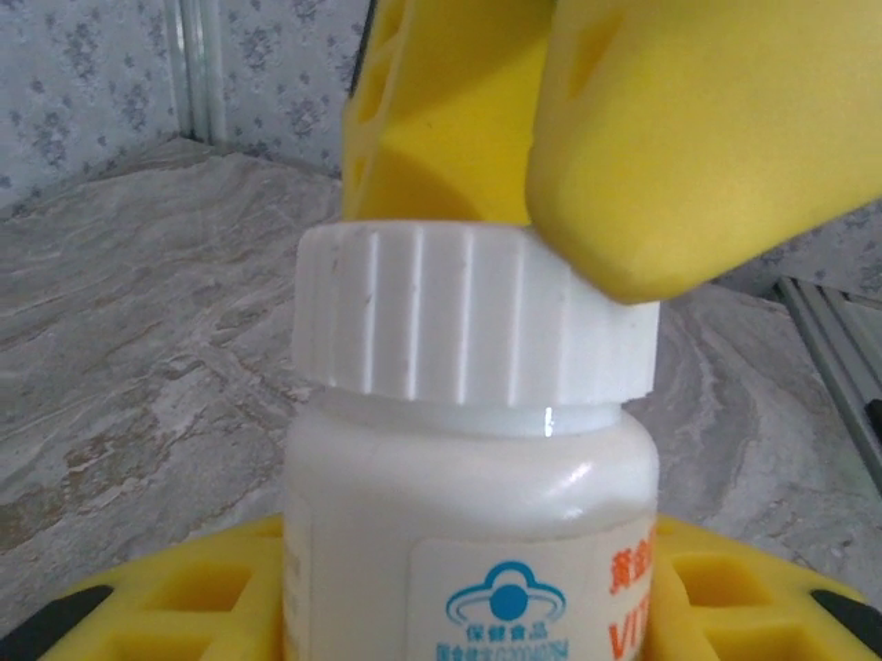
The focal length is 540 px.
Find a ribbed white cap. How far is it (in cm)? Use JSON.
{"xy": [455, 316], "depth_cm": 4.6}
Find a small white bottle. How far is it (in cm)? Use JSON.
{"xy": [469, 523], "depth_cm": 4.6}
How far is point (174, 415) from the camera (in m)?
0.321
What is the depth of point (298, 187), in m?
0.575
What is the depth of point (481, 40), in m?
0.081
